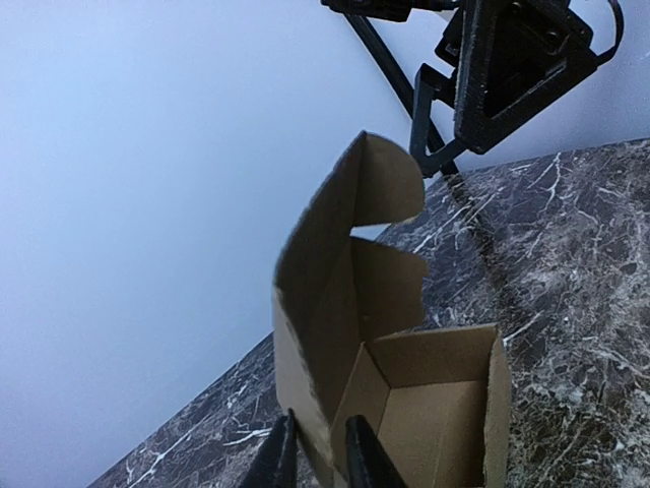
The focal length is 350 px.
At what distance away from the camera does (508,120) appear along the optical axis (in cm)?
12.2

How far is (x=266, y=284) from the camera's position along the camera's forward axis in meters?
0.597

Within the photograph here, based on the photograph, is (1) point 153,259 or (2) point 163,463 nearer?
(2) point 163,463

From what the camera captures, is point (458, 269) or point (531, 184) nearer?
point (458, 269)

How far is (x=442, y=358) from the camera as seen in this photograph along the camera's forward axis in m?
0.223

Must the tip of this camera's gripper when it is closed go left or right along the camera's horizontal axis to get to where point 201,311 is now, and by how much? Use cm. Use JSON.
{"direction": "left", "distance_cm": 19.1}

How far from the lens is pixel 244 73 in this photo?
22.93 inches

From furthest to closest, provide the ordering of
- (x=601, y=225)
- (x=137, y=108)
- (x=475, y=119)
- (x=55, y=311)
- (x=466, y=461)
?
(x=137, y=108) → (x=55, y=311) → (x=601, y=225) → (x=466, y=461) → (x=475, y=119)

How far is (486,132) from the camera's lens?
0.409 feet

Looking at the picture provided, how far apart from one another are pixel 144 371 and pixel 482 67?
58.9 cm

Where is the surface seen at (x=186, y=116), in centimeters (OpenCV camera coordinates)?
(-22.1, -21.9, 53.8)

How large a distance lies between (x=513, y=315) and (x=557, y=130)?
40.5cm

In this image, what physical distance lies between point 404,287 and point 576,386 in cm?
14.8

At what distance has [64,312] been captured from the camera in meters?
0.447

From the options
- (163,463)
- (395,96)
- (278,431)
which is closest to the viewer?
(278,431)

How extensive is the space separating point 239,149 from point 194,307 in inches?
10.91

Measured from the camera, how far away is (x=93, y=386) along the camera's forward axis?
461 mm

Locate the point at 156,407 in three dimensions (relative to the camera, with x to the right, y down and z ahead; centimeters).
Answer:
(-26.9, 27.3, 50.3)

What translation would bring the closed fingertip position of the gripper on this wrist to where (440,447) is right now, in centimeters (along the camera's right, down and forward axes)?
(8.2, 8.4, 10.8)

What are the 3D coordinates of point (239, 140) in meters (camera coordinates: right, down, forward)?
(-0.134, -0.182, 0.579)

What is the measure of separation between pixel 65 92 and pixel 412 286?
60.7 cm

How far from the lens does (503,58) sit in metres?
0.127

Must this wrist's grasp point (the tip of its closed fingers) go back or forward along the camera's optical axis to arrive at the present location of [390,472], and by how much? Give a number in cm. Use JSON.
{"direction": "back", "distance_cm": 3.1}

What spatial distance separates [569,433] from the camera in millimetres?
157

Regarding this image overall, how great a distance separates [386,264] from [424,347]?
0.075m

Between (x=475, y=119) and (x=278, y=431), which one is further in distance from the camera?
(x=475, y=119)

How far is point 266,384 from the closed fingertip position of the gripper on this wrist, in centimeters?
36.5
